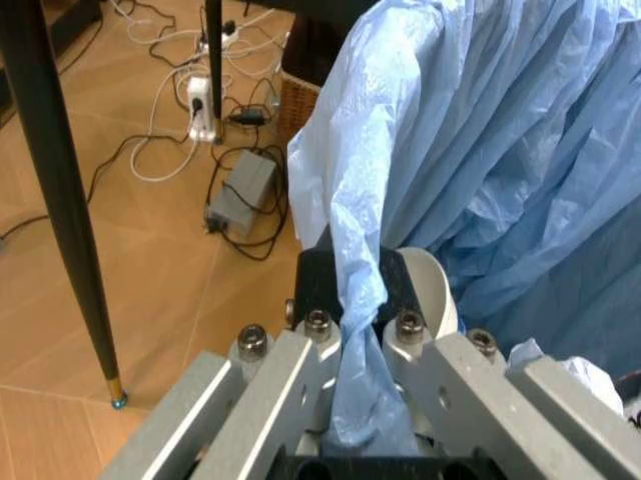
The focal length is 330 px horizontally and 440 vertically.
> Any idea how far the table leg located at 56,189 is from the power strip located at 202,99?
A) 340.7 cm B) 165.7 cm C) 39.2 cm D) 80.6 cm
D
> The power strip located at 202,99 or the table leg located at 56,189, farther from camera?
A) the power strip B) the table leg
A
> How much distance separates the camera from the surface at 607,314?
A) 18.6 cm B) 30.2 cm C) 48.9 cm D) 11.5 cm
A
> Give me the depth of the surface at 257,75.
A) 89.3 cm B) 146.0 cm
B
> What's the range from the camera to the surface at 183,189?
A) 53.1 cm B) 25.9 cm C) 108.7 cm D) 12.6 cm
C
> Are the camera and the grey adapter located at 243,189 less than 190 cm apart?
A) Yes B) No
A
